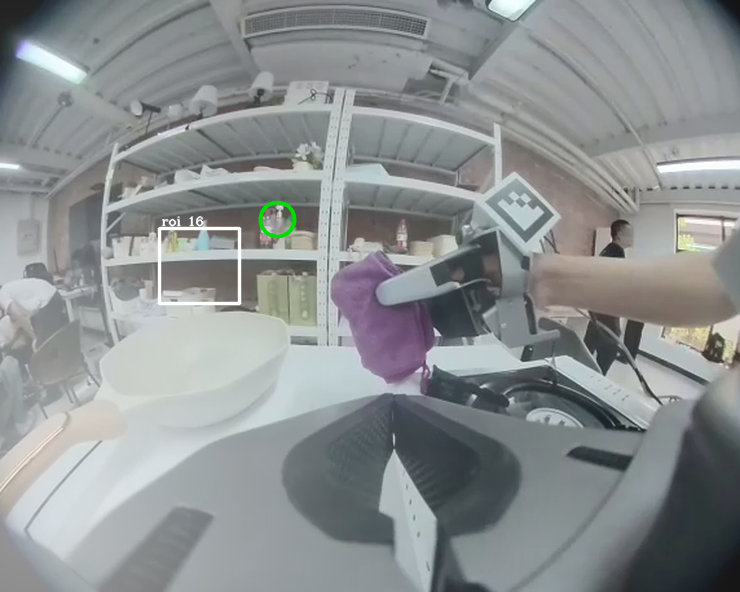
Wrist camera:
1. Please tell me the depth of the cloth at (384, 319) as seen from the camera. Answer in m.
roughly 0.198 metres
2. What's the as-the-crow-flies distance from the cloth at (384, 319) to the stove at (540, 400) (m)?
roughly 0.195 metres
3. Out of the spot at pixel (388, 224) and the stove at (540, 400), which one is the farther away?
the spot at pixel (388, 224)
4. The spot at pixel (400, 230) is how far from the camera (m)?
roughly 1.154 metres
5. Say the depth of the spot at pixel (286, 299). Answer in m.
roughly 1.061 metres
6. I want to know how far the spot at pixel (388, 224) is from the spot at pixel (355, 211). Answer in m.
roughly 0.302 metres
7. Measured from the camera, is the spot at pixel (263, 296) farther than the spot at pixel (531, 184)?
no
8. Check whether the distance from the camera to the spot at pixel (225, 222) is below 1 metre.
no
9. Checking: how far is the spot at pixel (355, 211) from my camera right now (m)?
roughly 1.558 metres
